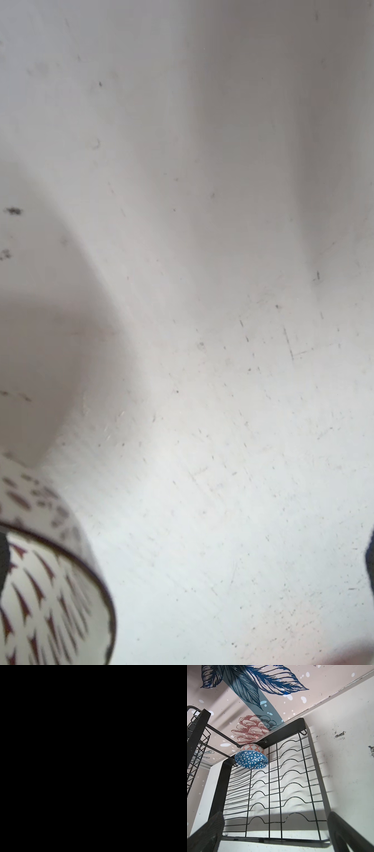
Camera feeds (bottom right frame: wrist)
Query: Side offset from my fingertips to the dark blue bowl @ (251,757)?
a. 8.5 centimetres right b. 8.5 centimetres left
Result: b. 8.5 centimetres left
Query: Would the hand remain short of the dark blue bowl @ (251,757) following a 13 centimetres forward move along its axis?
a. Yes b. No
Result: a. Yes
